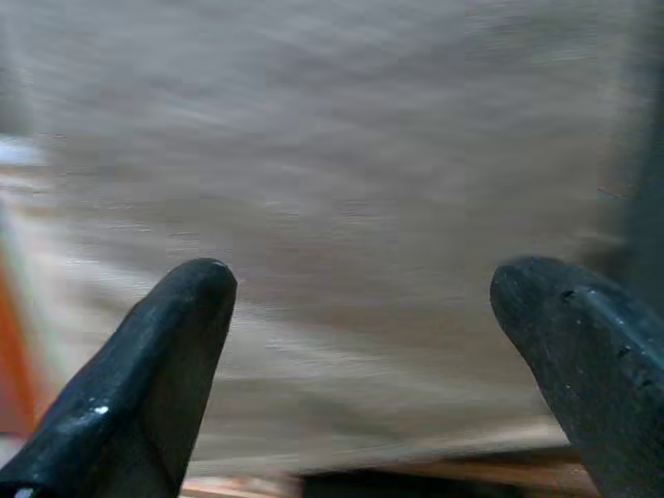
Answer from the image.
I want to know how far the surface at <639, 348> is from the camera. Approx. 6.0 cm
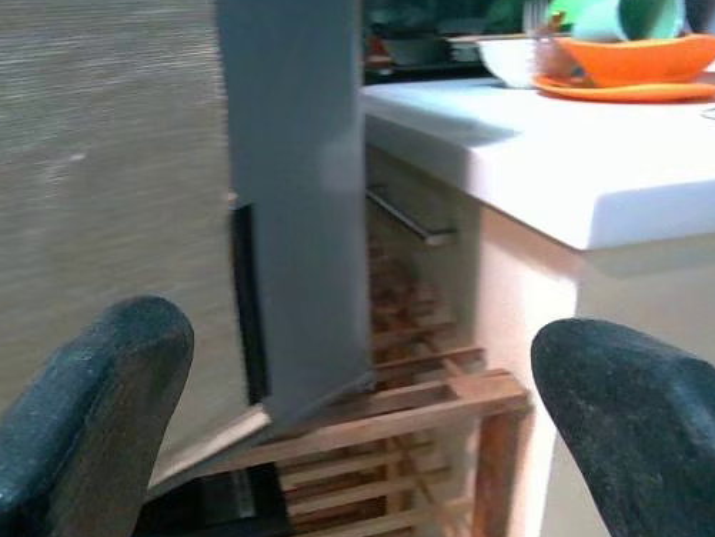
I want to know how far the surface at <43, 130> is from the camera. Approx. 21.9 cm
